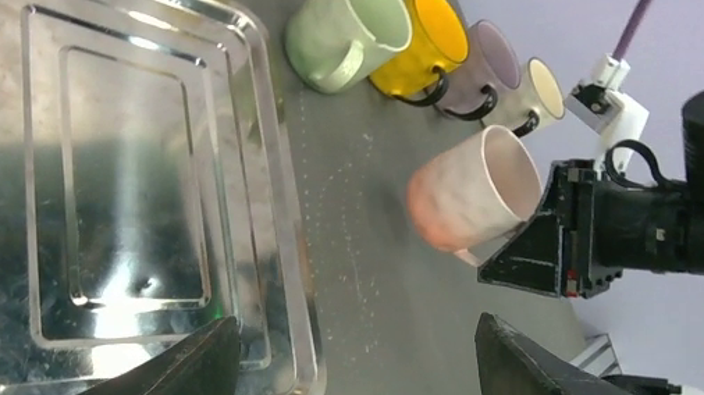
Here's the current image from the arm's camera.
1. Is the fingertip distance to the steel tray near 99,203 shorter than 10 centimetres?
[A] Yes
[B] No
B
2. So is the handle near 342,74 left of the fingers, or right of them?
[A] right
[B] left
B
3. i need the depth for the handle near 342,74
[A] 79.6 centimetres
[B] 147.1 centimetres
[C] 43.1 centimetres
[D] 23.3 centimetres
C
